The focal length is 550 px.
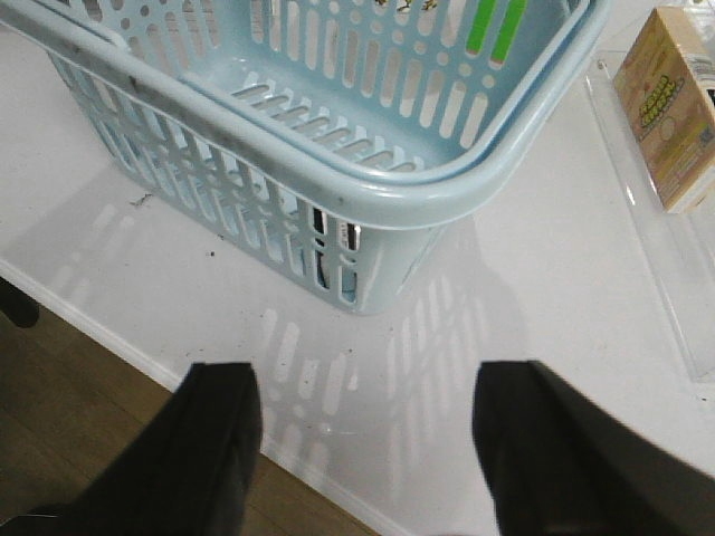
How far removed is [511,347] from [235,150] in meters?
0.25

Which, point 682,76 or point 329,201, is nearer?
point 329,201

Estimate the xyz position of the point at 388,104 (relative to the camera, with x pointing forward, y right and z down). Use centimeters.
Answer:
(46.0, 2.8, -12.6)

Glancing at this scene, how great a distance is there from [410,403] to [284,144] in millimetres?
211

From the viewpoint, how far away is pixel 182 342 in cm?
37.4

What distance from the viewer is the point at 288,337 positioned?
1.247ft

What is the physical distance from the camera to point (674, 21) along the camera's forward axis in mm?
452

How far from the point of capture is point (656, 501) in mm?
65

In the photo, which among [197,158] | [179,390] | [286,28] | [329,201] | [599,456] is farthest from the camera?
[286,28]

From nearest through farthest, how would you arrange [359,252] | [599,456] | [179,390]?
[599,456] < [179,390] < [359,252]

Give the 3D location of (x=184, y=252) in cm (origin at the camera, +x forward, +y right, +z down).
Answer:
(40.8, -12.5, -0.2)

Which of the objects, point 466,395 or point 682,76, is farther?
point 682,76

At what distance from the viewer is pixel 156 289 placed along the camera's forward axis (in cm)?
39.2

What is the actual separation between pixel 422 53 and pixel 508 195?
136 millimetres

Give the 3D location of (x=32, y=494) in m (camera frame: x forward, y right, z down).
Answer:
(0.988, -0.573, 0.427)

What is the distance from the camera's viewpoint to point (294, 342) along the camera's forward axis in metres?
0.38

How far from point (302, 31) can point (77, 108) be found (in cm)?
20.3

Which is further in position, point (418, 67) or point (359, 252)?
point (418, 67)

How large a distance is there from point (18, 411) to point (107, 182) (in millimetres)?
848

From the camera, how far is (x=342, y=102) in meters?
0.48

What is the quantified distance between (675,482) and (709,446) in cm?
36.0

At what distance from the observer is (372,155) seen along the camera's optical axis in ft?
1.51

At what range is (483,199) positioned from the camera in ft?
0.76
